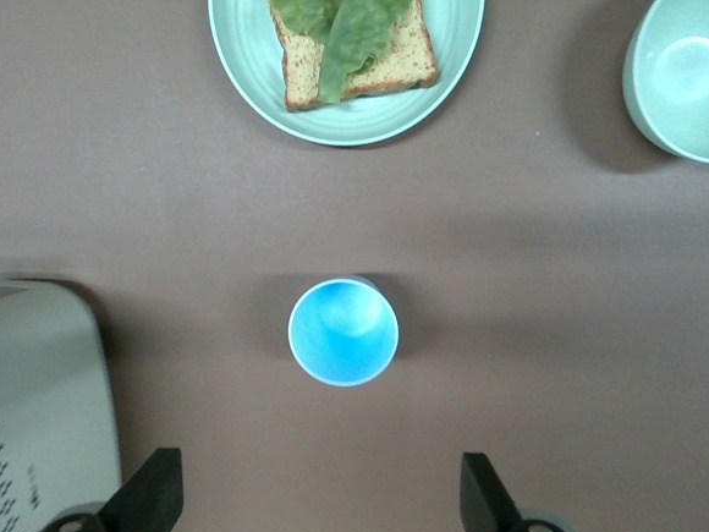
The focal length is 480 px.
Question: Locate a lettuce leaf and estimate the distance from the camera (centimeters).
Answer: (358, 47), 32.8 centimetres

Question: How should the TCP move vertically in its camera image, up or down, to point straight at the pale green bowl seen at (687, 76)?
Answer: up

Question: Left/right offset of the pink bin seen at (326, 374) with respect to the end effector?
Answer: I don't see the pink bin anywhere in the frame.

